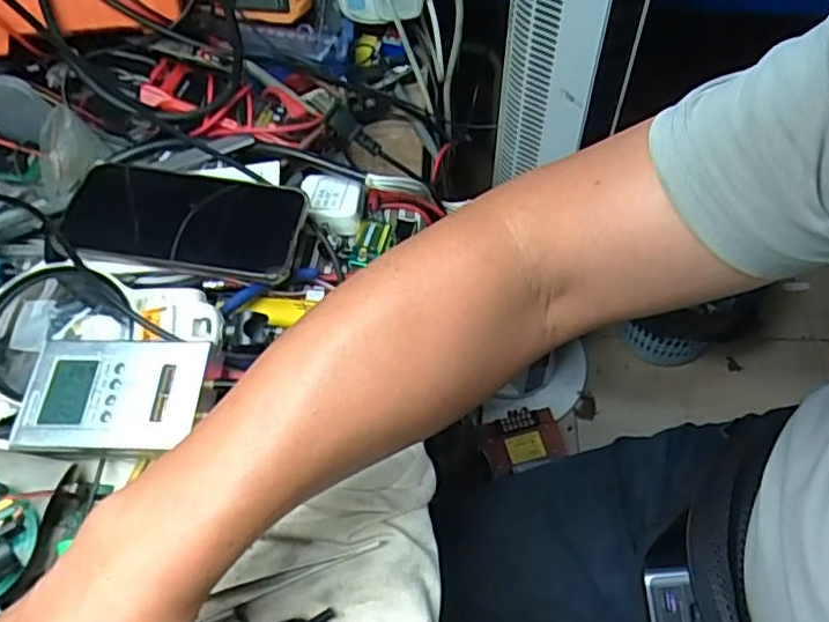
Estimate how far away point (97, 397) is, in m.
0.389
